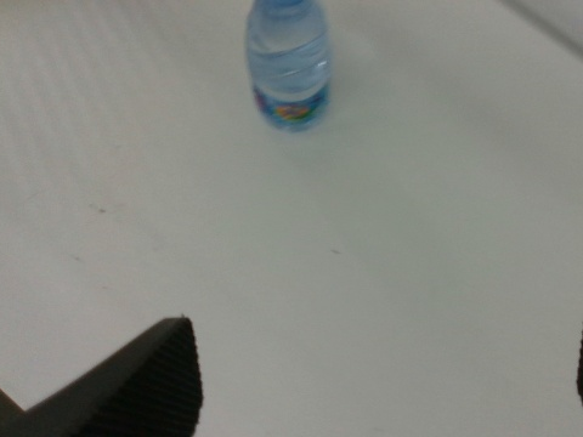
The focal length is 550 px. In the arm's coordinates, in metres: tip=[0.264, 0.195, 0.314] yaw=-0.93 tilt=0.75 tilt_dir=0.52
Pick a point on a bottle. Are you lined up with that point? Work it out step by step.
Bottle: at (288, 67)
Going straight down, the gripper lands at: (331, 424)
Gap right in the picture ≈ -0.044 m
Gap up in the picture ≈ 0.240 m
Picture right, in the arm's axes = (cos(yaw), sin(yaw)) = (cos(-0.93), sin(-0.93)) = (0.598, -0.802)
Picture up, in the arm's axes = (-sin(yaw), cos(yaw)) = (0.802, 0.598)
Move = gap right * picture right + gap up * picture up = -0.044 * (0.598, -0.802) + 0.240 * (0.802, 0.598) = (0.166, 0.179) m
Target = tip + move = (0.264, 0.195) + (0.166, 0.179) = (0.430, 0.374) m
Length of the move = sqrt(0.166^2 + 0.179^2) = 0.244 m
Lined up (within 0.02 m)? 0.244 >= 0.02, so no
